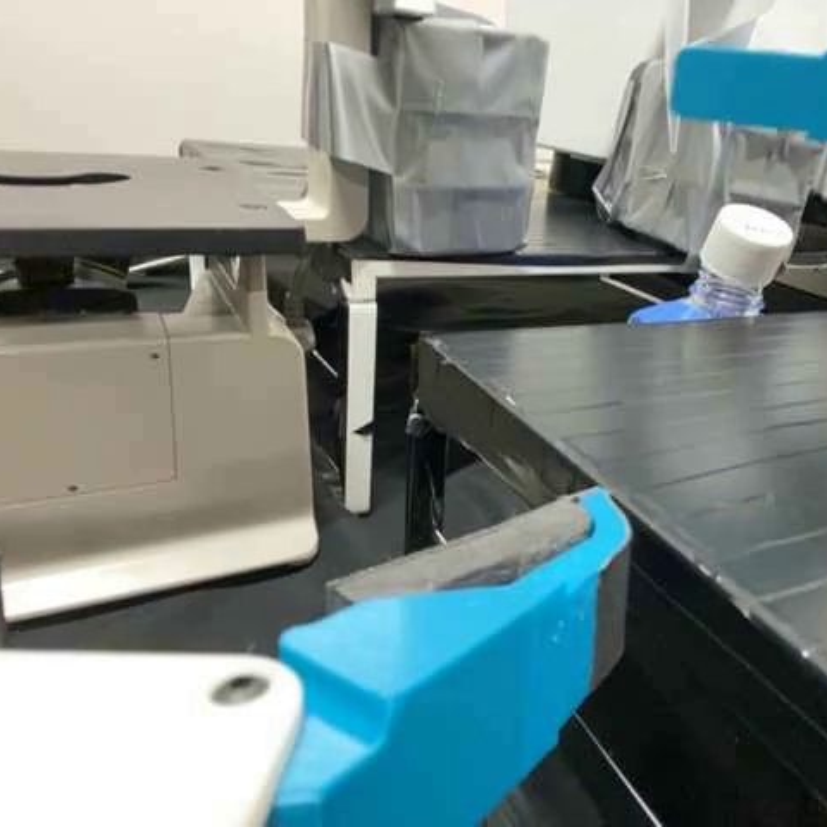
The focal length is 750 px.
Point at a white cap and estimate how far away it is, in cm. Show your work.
Location: (750, 242)
Edge pixels: (713, 229), (783, 262)
Apparent size = sqrt((783 - 713)**2 + (262 - 229)**2) = 77 px
Physical size ~ 3.8 cm
Distance = focal length * physical size / apparent size = 750 * 3.8 / 77 = 37.0 cm
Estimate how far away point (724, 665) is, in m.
0.160
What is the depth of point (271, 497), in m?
0.392
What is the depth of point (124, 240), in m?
0.286
